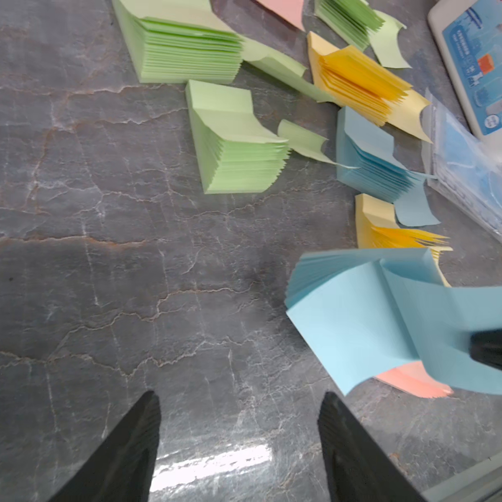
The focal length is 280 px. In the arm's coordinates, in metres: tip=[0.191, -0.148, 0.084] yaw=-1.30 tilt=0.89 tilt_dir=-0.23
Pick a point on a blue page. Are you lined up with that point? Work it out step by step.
Blue page: pixel (347, 319)
Going straight down, the gripper lands at: (166, 379)
Offset right in the image ≈ 0.080 m
Offset up in the image ≈ 0.029 m
Image right, in the arm's axes = (cos(yaw), sin(yaw)) = (cos(-1.30), sin(-1.30)) = (0.267, -0.964)
Image up, in the arm's axes = (-sin(yaw), cos(yaw)) = (0.964, 0.267)
Move = offset right × image right + offset up × image up = 0.080 × (0.267, -0.964) + 0.029 × (0.964, 0.267) = (0.049, -0.069) m
Goal = tip + move = (0.191, -0.148) + (0.049, -0.069) = (0.240, -0.217) m
Distance to move = √(0.049² + (-0.069)²) = 0.085 m
Lined up (within 0.02 m)? 0.085 ≥ 0.02, so no
